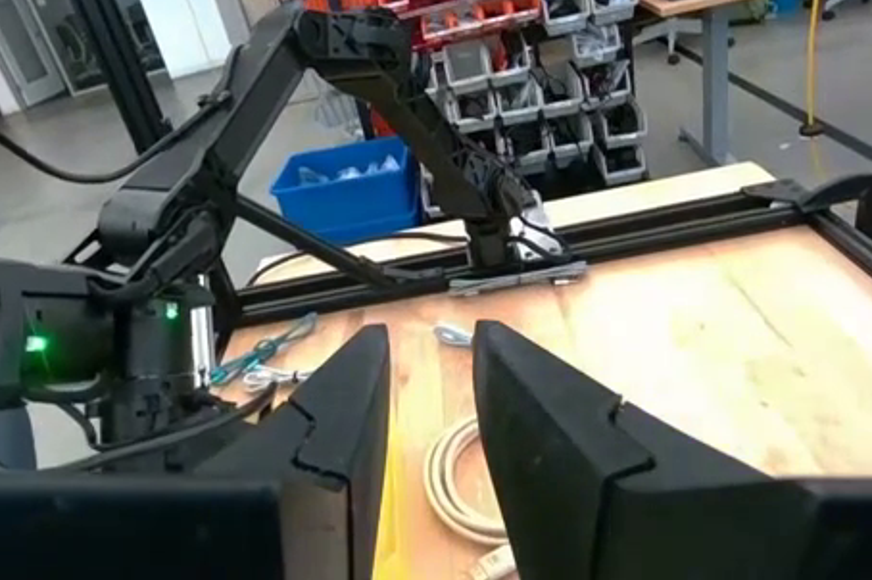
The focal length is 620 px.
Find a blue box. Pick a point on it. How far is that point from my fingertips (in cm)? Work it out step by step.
Where the fingertips would meet: at (427, 344), depth ~ 10.9 cm
Blue box: at (358, 208), depth ~ 245.1 cm
Ahead = object depth - fingertip depth = 245.1 - 10.9 = 234.2 cm
Right of the fingertips ~ -4.7 cm
Down from the fingertips ~ -13.9 cm
Total distance = sqrt(ahead**2 + right**2 + down**2) = sqrt(234.2**2 + (-4.7)**2 + (-13.9)**2) = 234.7 cm
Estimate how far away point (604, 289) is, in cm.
71.6
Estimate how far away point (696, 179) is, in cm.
86.7
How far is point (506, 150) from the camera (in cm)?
236.7
